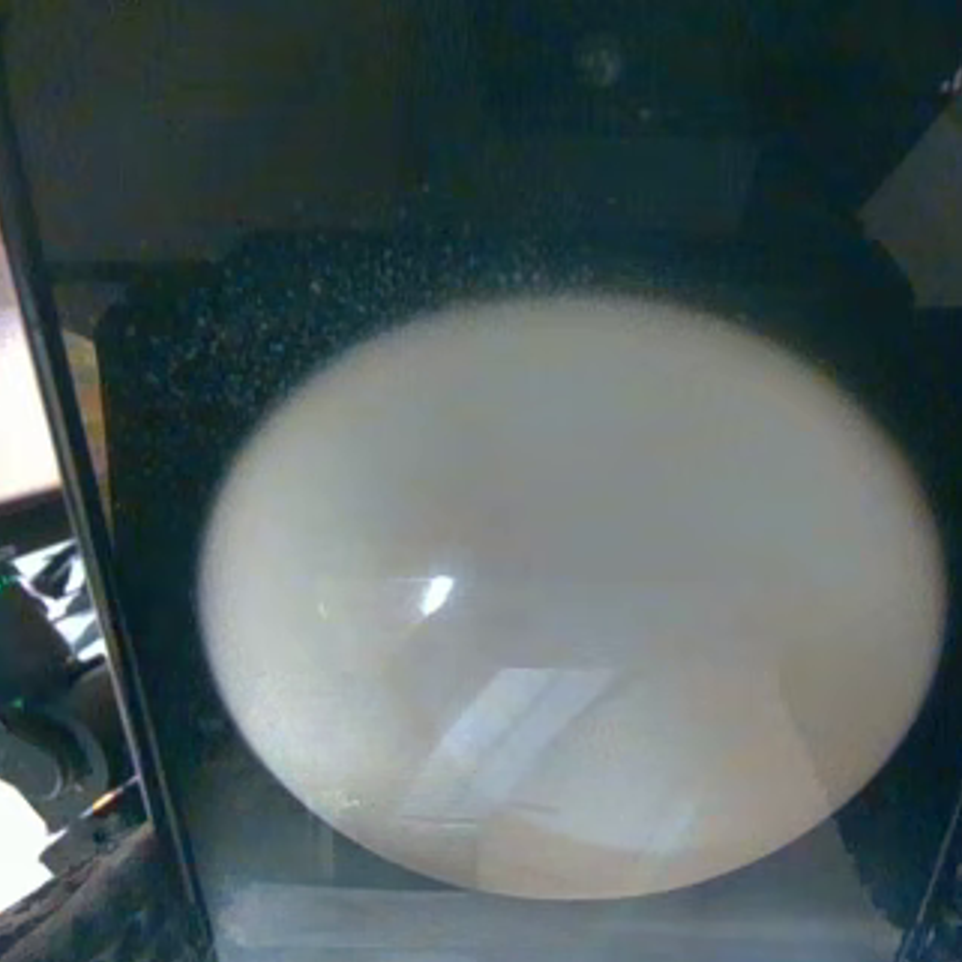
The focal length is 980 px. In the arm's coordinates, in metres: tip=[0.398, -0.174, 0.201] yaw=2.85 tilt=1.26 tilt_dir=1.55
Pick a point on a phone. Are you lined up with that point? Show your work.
Phone: pixel (588, 316)
Spot straight below the gripper: (564, 885)
Offset right in the picture ≈ 0.034 m
Offset up in the picture ≈ 0.031 m
Picture right, in the arm's axes = (cos(yaw), sin(yaw)) = (cos(2.85), sin(2.85)) = (-0.958, 0.287)
Picture up, in the arm's axes = (-sin(yaw), cos(yaw)) = (-0.287, -0.958)
Move = offset right × picture right + offset up × picture up = 0.034 × (-0.958, 0.287) + 0.031 × (-0.287, -0.958) = (-0.041, -0.020) m
New position = tip + move = (0.398, -0.174) + (-0.041, -0.020) = (0.357, -0.194) m
Length of the move = √((-0.041)² + (-0.020)²) = 0.046 m
Lined up (within 0.02 m)? 0.046 ≥ 0.02, so no
